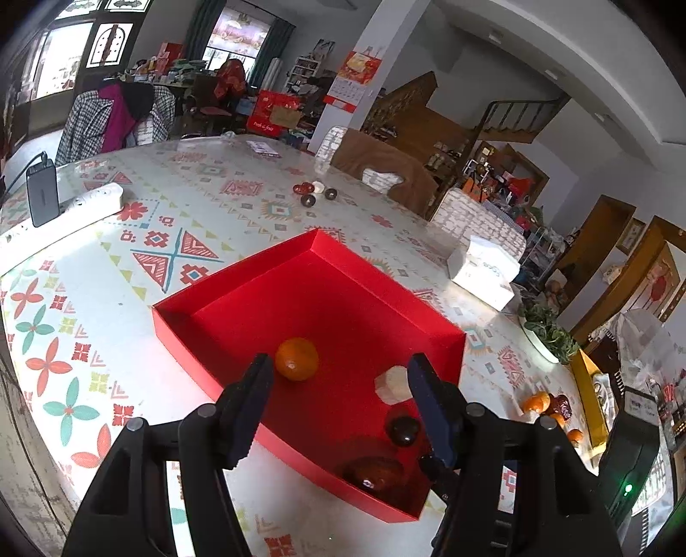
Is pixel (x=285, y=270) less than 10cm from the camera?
Nope

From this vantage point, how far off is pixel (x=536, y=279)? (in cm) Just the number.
315.4

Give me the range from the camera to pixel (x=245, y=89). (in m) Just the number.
2.519

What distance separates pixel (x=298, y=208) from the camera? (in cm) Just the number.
43.8

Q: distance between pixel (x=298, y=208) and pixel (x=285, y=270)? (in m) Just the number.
0.185

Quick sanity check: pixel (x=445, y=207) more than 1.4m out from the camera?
Nope

